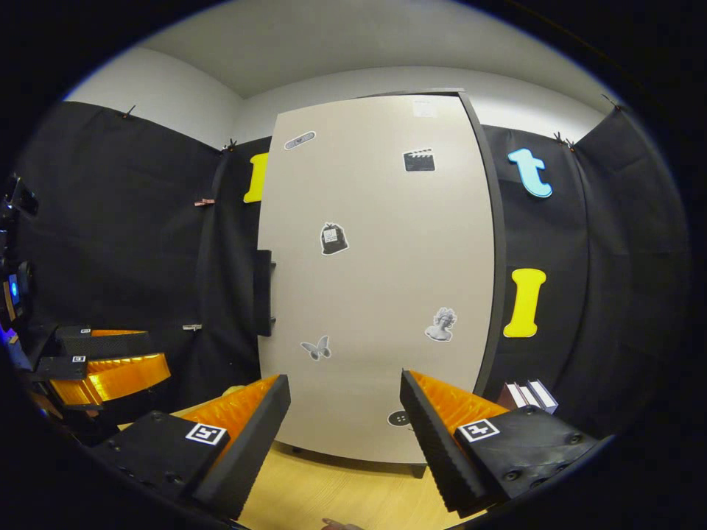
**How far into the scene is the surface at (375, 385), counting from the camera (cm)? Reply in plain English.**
In camera coordinates, the surface at (375, 385) has a depth of 33.7 cm.

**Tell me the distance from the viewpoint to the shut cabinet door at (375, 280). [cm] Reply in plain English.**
The distance from the camera to the shut cabinet door at (375, 280) is 34.8 cm.

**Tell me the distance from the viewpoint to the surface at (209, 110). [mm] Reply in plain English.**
The range from the camera to the surface at (209, 110) is 1143 mm.

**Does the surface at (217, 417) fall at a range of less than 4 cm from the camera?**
no

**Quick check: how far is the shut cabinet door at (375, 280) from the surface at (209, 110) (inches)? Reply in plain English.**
Measured point to point, the shut cabinet door at (375, 280) and the surface at (209, 110) are 75.3 in apart.

